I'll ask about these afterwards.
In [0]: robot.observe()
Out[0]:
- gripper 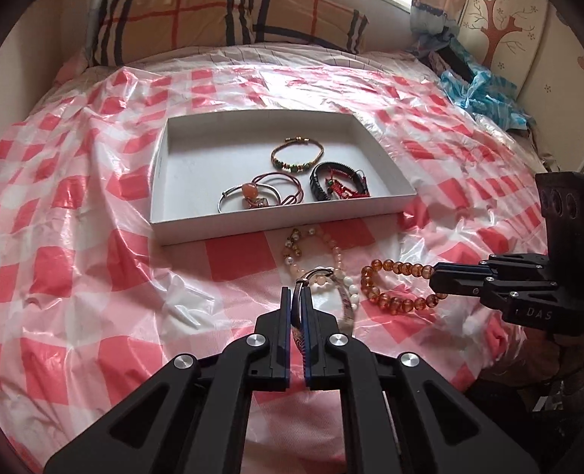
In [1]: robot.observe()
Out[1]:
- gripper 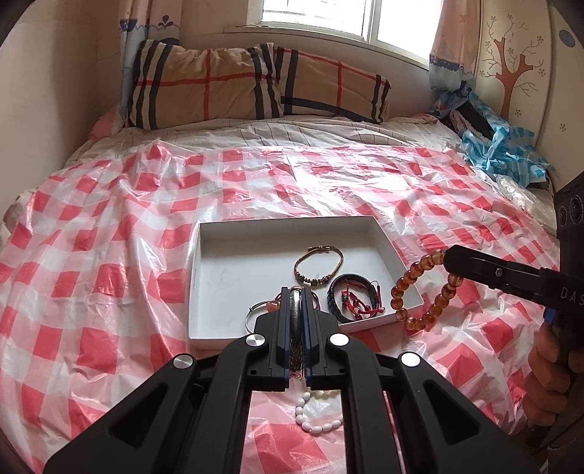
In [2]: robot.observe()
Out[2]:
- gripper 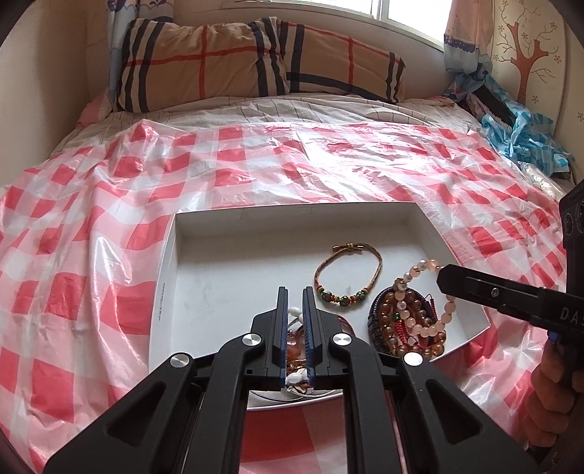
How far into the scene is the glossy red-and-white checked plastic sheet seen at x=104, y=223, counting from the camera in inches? about 8.8 inches
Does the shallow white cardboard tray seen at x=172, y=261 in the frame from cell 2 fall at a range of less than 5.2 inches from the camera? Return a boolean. false
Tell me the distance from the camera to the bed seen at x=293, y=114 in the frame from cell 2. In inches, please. about 24.0 inches
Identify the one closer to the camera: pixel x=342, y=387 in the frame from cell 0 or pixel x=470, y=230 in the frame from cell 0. pixel x=342, y=387 in the frame from cell 0
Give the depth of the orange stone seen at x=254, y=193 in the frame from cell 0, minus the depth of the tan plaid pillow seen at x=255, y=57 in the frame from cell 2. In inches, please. -15.2 inches
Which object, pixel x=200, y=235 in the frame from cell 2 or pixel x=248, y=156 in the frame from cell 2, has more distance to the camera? pixel x=248, y=156 in the frame from cell 2
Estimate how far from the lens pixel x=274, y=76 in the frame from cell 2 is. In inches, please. about 26.8 inches
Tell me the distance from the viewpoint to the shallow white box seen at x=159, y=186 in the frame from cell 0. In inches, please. about 8.1 inches
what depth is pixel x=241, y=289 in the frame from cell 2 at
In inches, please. about 8.1 inches
